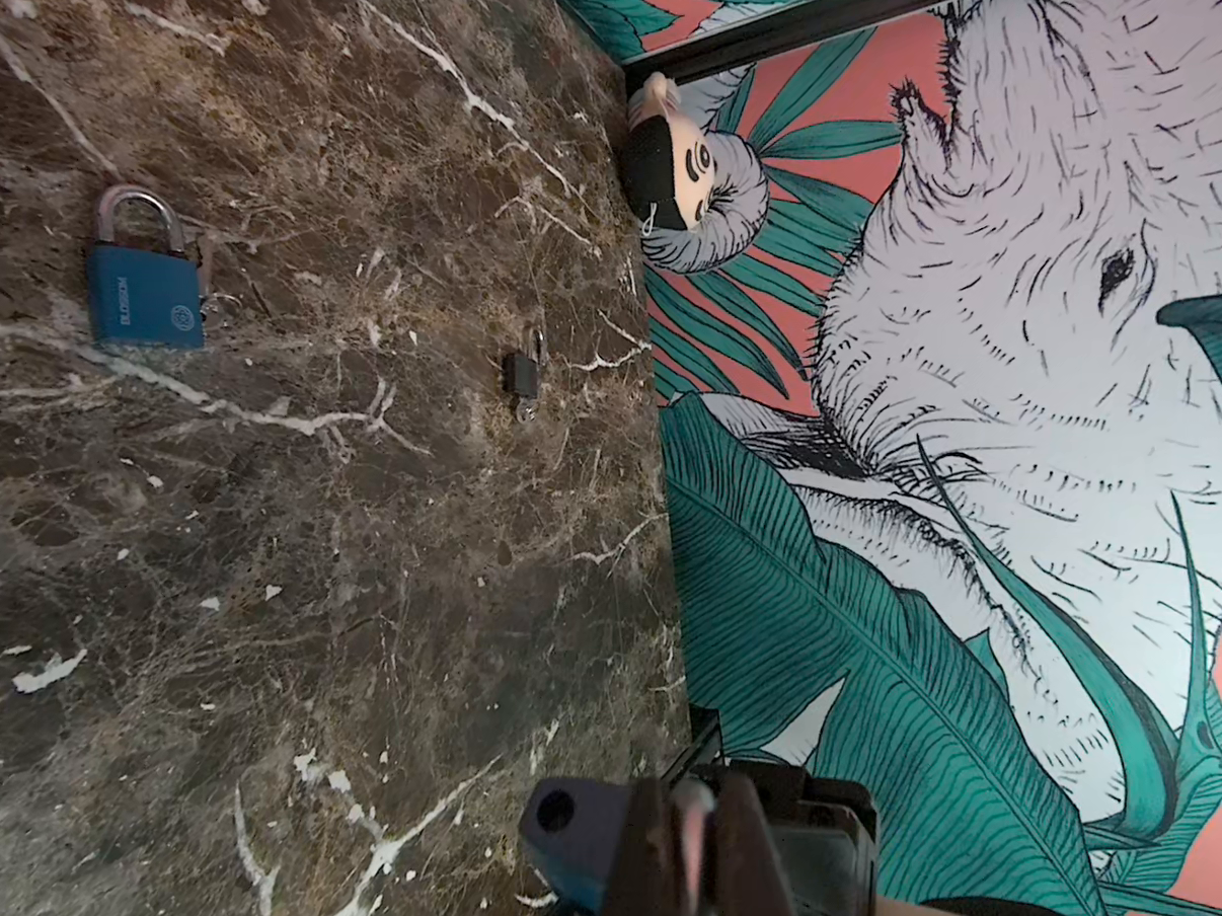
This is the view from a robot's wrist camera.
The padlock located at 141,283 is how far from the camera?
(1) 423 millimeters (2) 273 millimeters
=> 2
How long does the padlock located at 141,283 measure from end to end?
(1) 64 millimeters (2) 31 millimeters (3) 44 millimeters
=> 1
